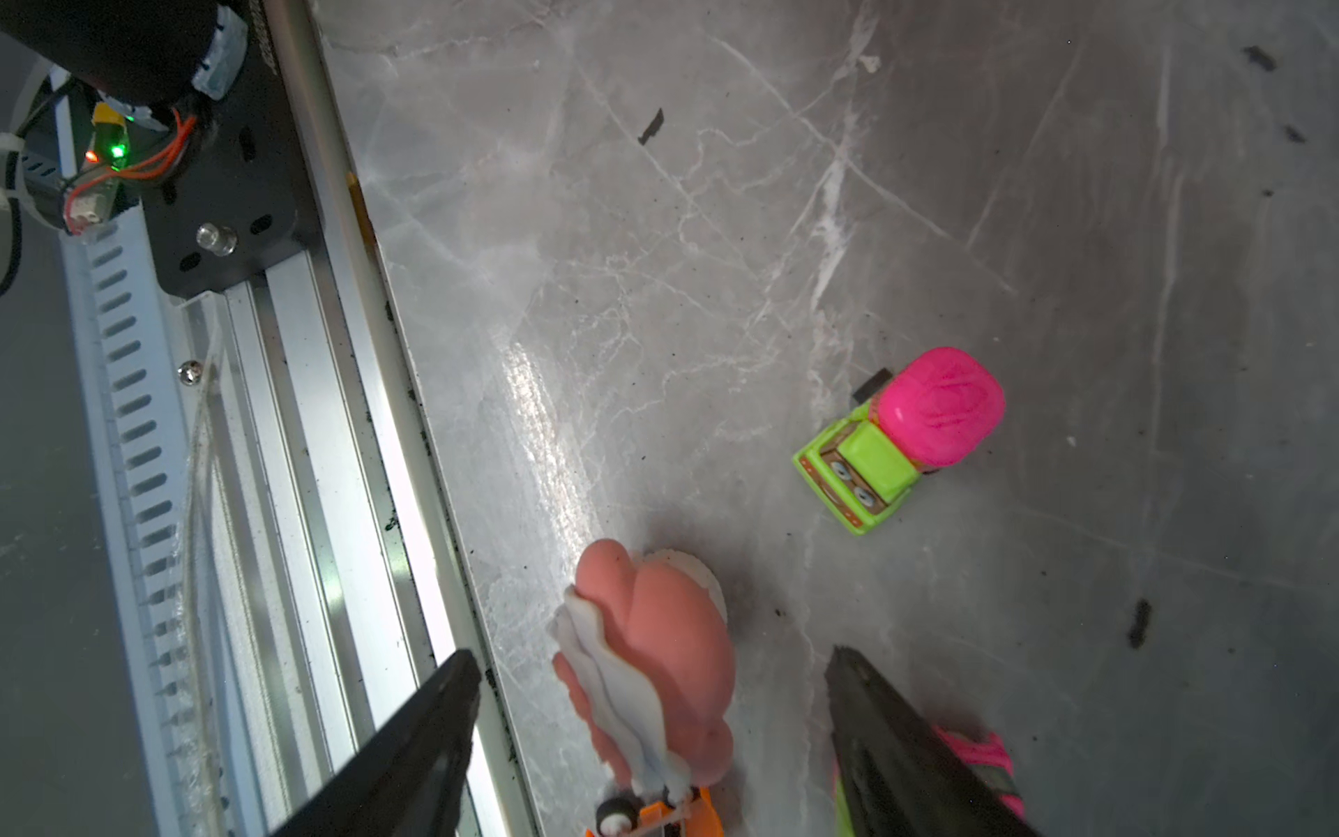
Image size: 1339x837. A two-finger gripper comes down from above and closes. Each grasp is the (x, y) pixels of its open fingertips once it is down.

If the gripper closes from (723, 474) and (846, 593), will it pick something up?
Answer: No

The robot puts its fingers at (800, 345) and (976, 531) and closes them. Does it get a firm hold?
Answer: Yes

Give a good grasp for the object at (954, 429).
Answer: [[824, 377], [942, 504]]

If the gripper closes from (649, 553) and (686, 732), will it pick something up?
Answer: No

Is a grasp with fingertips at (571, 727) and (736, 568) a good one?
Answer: Yes

